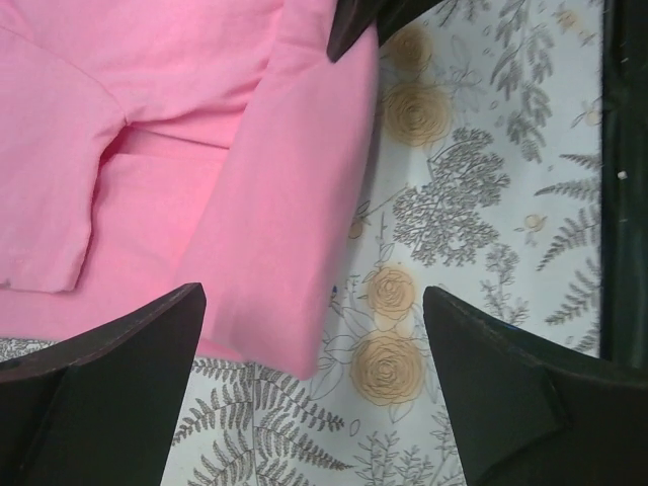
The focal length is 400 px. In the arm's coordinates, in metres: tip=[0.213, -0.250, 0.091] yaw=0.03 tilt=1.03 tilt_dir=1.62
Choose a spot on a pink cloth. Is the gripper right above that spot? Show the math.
Pink cloth: at (185, 137)
Spot straight below the gripper: (315, 296)
Gap right in the image ≈ -0.075 m
Gap up in the image ≈ 0.091 m
Image right, in the arm's axes = (cos(yaw), sin(yaw)) = (cos(0.03), sin(0.03)) = (1.000, 0.030)
Image up, in the arm's axes = (-sin(yaw), cos(yaw)) = (-0.030, 1.000)
Move = gap right × image right + gap up × image up = -0.075 × (1.000, 0.030) + 0.091 × (-0.030, 1.000) = (-0.078, 0.089) m
Goal = tip + move = (0.213, -0.250) + (-0.078, 0.089) = (0.135, -0.161) m
Distance to move = √((-0.078)² + 0.089²) = 0.118 m
Lined up (within 0.02 m)? 0.118 ≥ 0.02, so no
